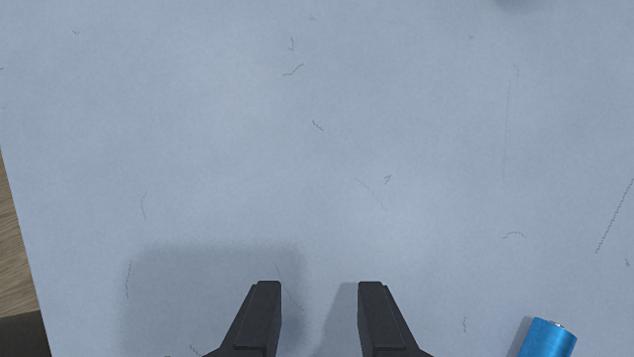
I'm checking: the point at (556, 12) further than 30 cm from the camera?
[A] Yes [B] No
B
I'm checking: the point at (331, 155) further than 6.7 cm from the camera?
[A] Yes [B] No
A
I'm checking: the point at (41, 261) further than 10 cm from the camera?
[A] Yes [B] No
A
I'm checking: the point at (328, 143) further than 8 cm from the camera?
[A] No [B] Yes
B
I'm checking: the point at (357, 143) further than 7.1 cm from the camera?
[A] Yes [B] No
A
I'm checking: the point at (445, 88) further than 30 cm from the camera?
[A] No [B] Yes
A
